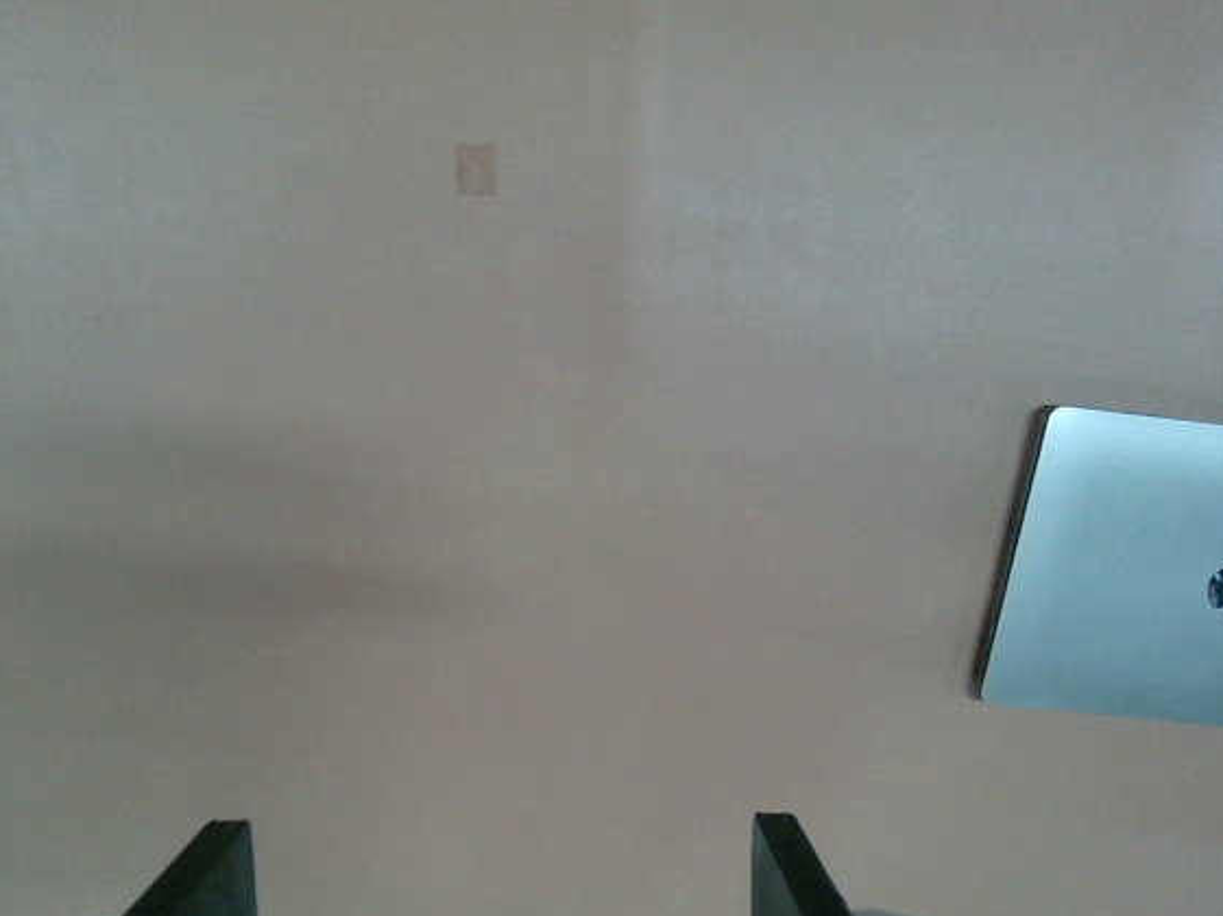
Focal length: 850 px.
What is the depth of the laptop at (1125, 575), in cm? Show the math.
Physical size ≈ 21.1 cm
Edge pixels: (1112, 715), (1141, 415)
Apparent size = √((1141 - 1112)² + (715 - 415)²) = 301 px
Distance = focal length × physical size / apparent size = 850 × 21.1 / 301 = 59.6 cm
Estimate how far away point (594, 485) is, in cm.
55.6
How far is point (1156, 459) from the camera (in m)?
0.55
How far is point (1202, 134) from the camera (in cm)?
51.3
